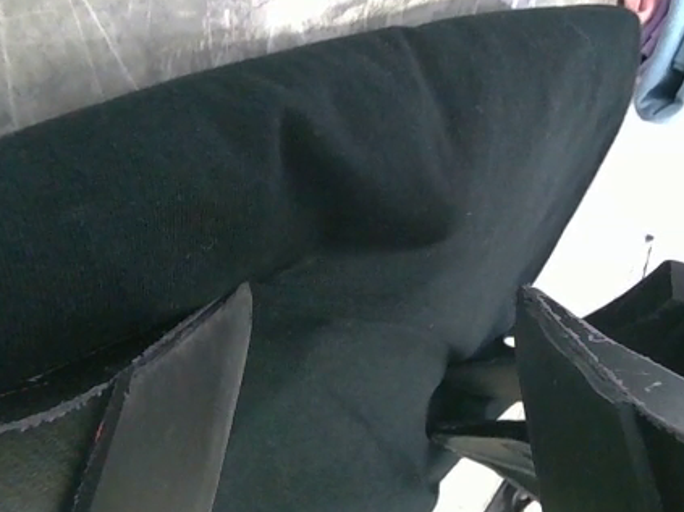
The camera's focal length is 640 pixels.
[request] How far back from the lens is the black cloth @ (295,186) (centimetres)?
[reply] 14.4
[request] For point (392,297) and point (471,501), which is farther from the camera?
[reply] point (471,501)
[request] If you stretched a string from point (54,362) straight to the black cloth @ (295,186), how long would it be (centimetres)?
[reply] 6.0
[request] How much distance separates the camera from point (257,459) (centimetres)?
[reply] 18.8
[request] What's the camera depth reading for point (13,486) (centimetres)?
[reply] 6.7
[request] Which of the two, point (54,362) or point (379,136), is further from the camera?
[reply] point (379,136)
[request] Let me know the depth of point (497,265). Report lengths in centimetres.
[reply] 23.4
